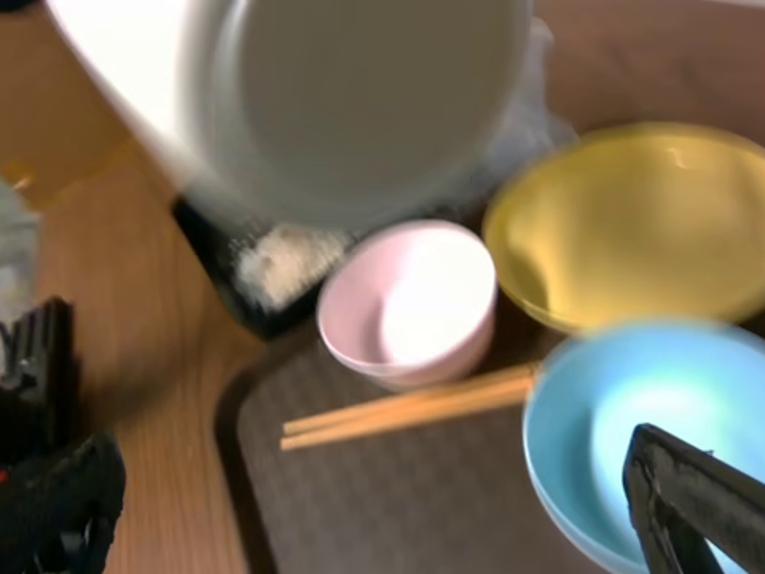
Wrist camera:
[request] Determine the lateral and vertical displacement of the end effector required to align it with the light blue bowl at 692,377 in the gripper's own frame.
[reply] right 15 cm, then down 7 cm
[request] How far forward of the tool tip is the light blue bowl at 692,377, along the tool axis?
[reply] 13 cm
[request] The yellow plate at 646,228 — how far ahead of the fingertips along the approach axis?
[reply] 26 cm
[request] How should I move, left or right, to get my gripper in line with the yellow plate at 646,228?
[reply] right
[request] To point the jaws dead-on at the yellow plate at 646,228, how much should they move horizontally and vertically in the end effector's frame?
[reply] right 19 cm, then down 4 cm
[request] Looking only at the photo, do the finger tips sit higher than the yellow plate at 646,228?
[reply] no
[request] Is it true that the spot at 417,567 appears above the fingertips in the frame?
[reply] no
